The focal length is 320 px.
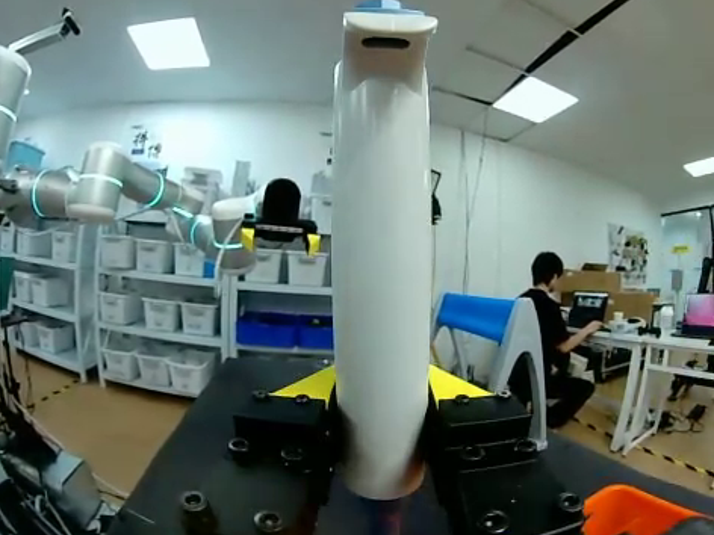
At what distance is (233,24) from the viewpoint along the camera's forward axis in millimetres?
1580

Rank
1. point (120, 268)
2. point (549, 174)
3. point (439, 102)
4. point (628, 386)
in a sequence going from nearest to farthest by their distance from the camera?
point (628, 386) < point (120, 268) < point (439, 102) < point (549, 174)

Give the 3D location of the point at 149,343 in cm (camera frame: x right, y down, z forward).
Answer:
(-173.0, 64.2, 218.6)

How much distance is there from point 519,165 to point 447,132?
968 millimetres

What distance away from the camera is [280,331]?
2075mm

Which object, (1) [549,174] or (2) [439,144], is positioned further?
(1) [549,174]

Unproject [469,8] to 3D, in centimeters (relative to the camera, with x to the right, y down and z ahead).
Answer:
(63.1, -153.6, 133.8)

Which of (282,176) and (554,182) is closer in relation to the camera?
(282,176)

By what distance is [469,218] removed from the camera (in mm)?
2988

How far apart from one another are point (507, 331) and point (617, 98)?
9.487ft

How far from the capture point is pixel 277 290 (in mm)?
2134

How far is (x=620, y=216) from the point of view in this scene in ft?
11.521

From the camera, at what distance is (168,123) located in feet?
8.144

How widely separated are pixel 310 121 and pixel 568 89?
2.326 m

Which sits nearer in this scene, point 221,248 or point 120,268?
point 221,248

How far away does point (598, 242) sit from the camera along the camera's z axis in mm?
3371

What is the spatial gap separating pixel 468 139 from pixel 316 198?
1853 millimetres

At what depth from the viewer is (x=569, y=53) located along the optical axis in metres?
1.480

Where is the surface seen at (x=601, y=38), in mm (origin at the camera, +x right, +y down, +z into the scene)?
(1564, -1499, 1203)

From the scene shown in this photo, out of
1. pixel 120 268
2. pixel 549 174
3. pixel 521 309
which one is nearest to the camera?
pixel 521 309

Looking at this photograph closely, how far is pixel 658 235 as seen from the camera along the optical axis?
375.6cm

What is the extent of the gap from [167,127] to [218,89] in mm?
635

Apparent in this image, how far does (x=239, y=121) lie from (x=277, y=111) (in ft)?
1.216
